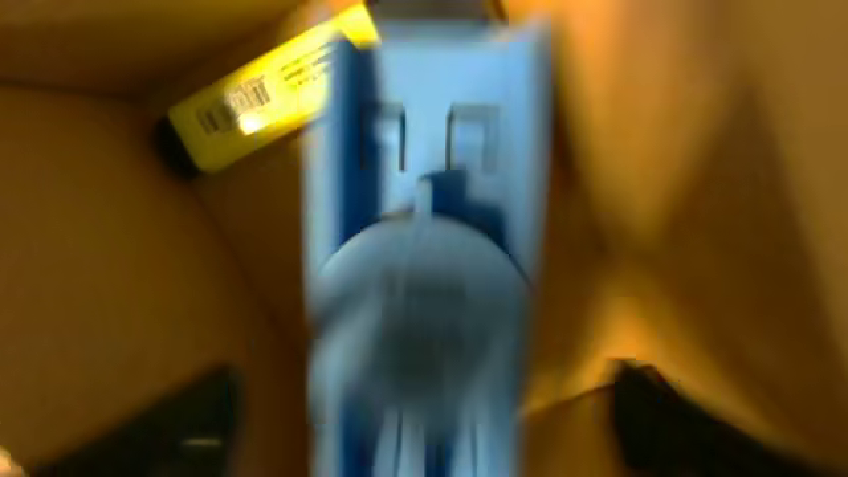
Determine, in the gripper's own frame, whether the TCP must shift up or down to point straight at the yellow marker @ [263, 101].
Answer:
up
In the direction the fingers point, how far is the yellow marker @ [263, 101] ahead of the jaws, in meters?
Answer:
0.082
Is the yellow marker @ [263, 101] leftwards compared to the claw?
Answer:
yes
